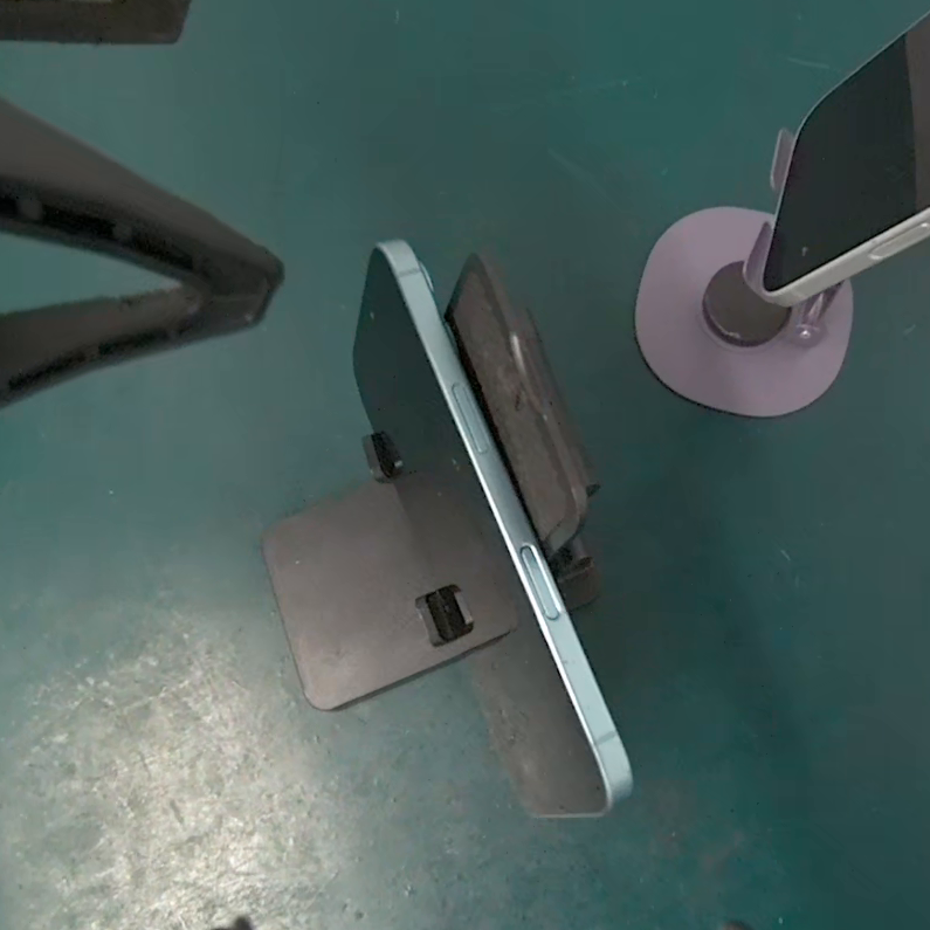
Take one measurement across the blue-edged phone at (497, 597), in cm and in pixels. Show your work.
Physical size ≈ 14.5 cm
Edge pixels: (366, 276), (587, 816)
Size in pixels = sqrt((587 - 366)^2 + (816 - 276)^2) = 583 px
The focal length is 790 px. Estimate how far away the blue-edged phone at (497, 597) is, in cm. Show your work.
Depth = focal length * physical size / size in pixels = 790 * 14.5 / 583 = 19.6 cm
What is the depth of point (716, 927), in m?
0.26
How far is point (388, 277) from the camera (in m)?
0.20
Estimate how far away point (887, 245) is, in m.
0.20
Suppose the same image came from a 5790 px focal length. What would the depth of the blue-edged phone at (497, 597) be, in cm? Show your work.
Depth = focal length * physical size / size in pixels = 5790 * 14.5 / 583 = 144.0 cm
